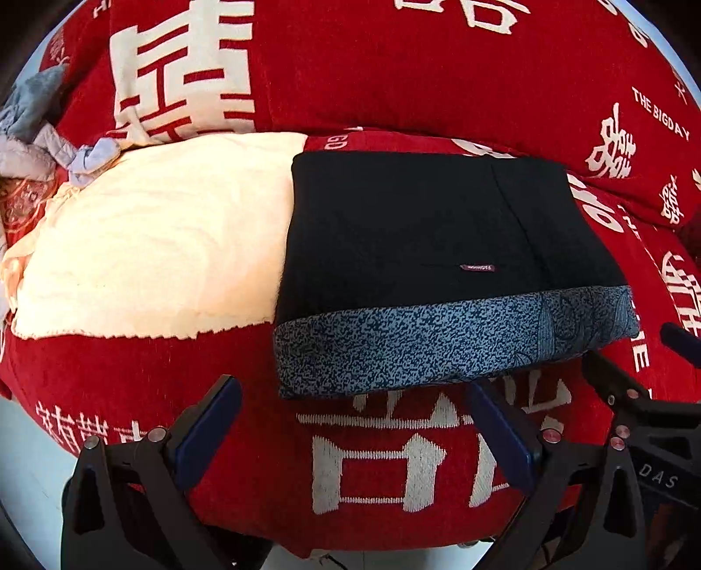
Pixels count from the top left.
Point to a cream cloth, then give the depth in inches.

column 153, row 236, 9 inches

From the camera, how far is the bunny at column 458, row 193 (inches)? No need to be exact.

I can't find the bunny in this picture.

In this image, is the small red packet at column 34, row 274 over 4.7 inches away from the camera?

This image doesn't seem to have a small red packet in it.

